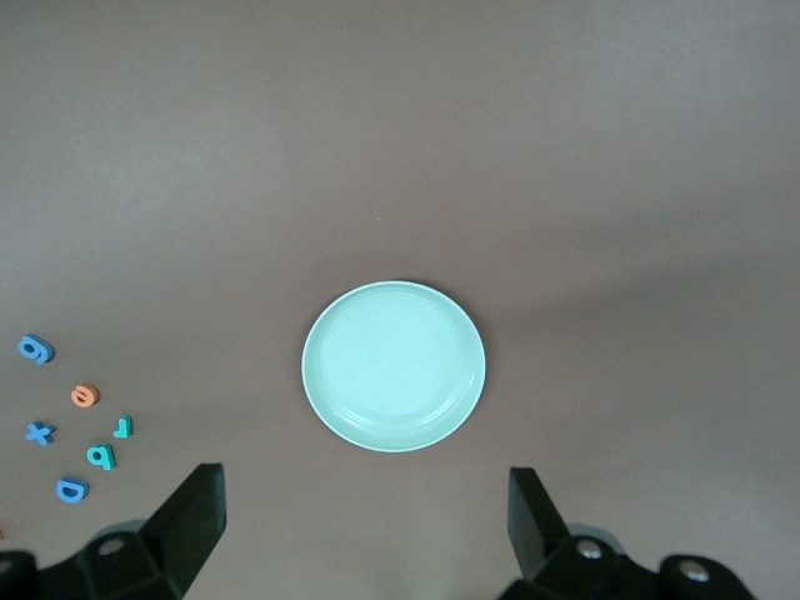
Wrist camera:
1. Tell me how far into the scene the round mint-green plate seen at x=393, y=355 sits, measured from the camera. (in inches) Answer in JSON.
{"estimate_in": 21.3}
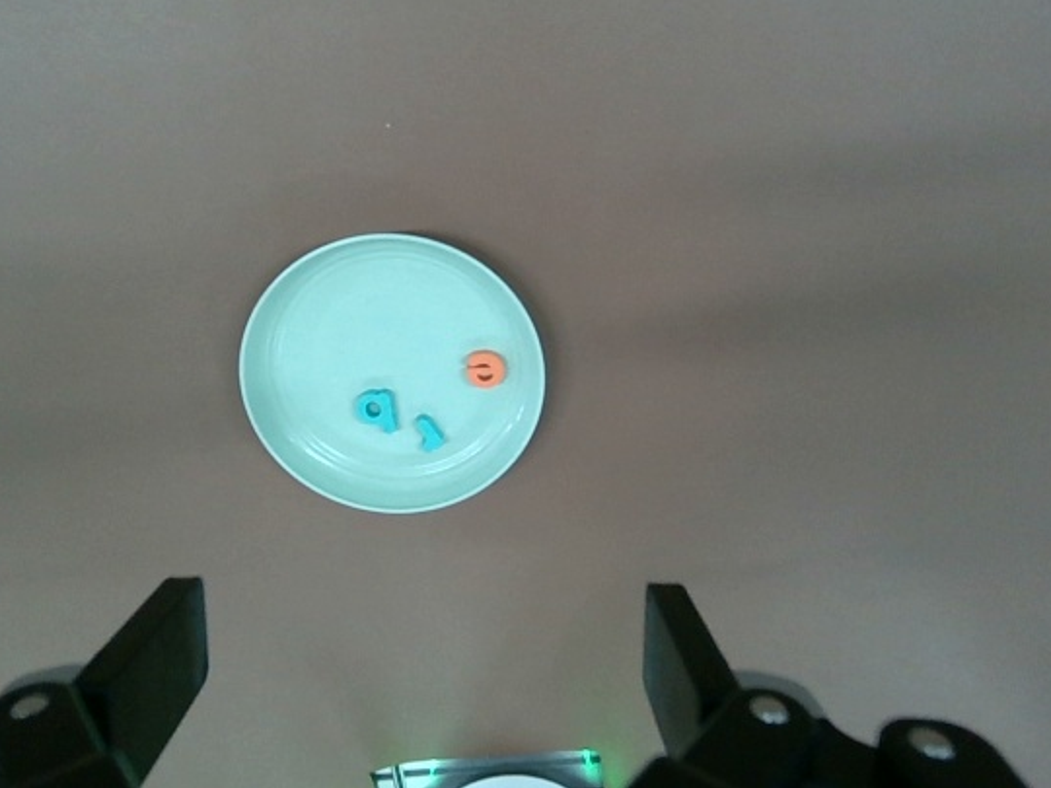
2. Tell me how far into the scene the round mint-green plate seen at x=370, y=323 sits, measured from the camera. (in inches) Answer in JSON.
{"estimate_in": 19.6}
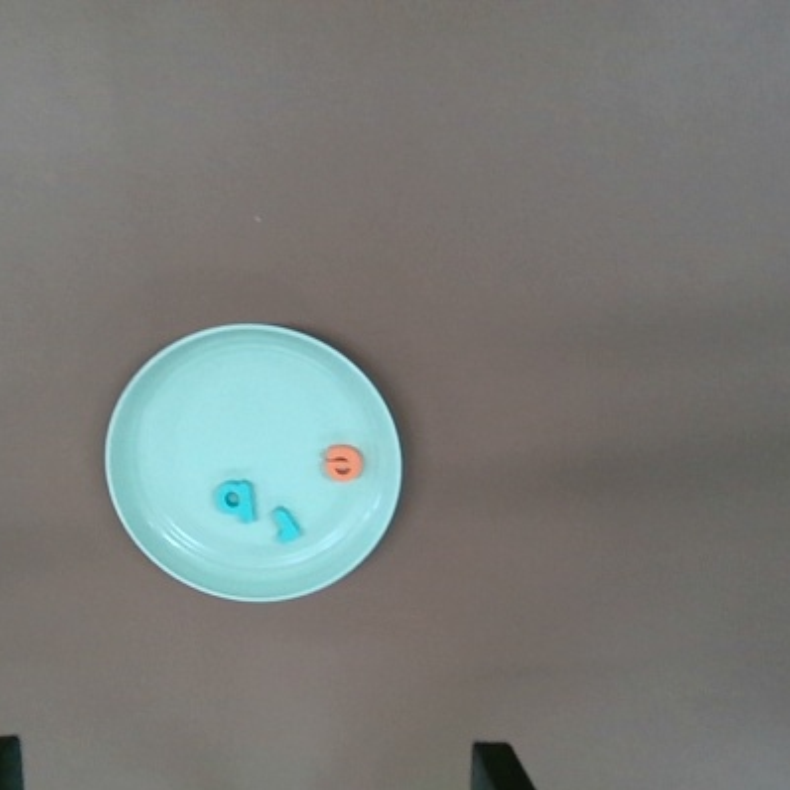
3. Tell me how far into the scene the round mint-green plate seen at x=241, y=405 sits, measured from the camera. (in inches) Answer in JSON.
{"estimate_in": 20.4}
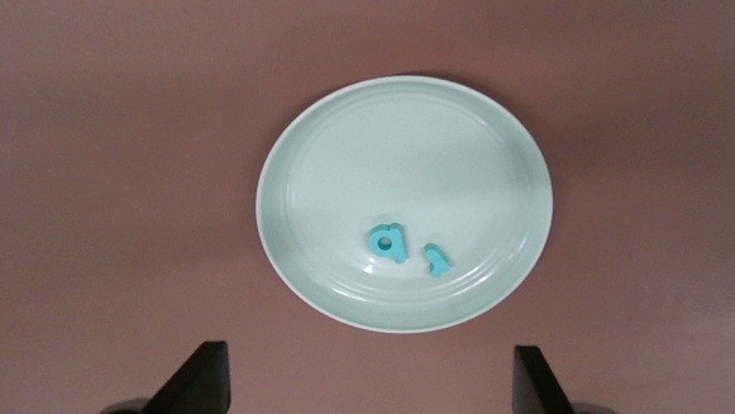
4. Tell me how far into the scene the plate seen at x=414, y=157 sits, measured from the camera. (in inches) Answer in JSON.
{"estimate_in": 13.1}
